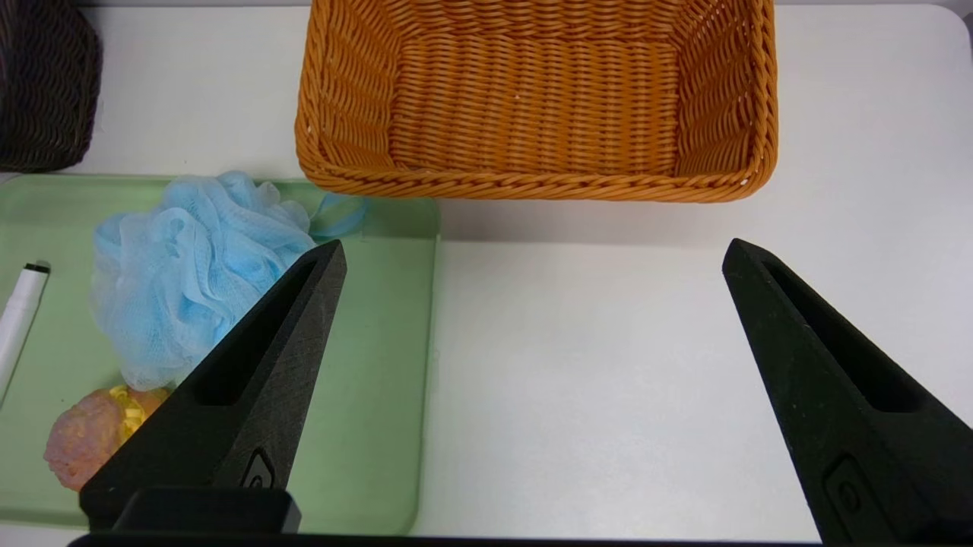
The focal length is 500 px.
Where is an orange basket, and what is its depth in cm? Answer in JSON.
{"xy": [484, 99], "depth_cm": 39.7}
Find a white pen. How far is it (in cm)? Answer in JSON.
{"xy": [25, 298], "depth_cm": 38.5}
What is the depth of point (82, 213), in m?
0.41
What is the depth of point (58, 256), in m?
0.40
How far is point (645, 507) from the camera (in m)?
0.34
